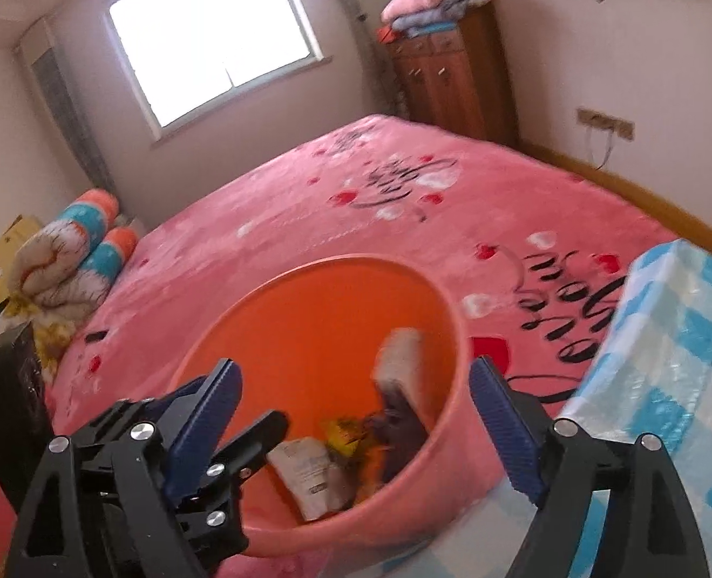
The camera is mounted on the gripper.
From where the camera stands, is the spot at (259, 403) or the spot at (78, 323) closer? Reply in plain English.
Weighing the spot at (259, 403) against the spot at (78, 323) for camera distance, the nearer is the spot at (259, 403).
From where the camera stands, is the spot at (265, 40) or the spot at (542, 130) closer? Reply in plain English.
Weighing the spot at (265, 40) against the spot at (542, 130) for camera distance, the nearer is the spot at (542, 130).
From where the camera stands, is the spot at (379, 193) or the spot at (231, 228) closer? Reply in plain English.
Weighing the spot at (379, 193) against the spot at (231, 228) for camera distance, the nearer is the spot at (379, 193).
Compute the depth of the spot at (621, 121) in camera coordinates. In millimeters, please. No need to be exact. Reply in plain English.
From the lens, the spot at (621, 121) is about 977 mm away.
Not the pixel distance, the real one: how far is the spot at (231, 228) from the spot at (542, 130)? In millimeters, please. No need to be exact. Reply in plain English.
The spot at (231, 228) and the spot at (542, 130) are 1697 mm apart.
